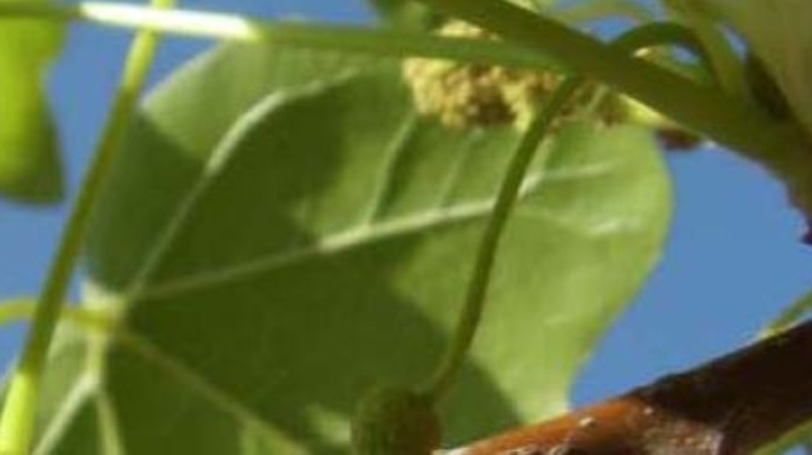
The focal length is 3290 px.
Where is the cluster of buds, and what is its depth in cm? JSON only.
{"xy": [495, 91], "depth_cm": 21.1}
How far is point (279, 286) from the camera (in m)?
0.245
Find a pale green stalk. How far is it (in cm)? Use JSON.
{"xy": [118, 120], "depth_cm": 21.4}
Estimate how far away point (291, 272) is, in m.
0.245
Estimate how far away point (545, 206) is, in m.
0.237
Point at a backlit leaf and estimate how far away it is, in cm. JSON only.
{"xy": [291, 338], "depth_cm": 24.3}
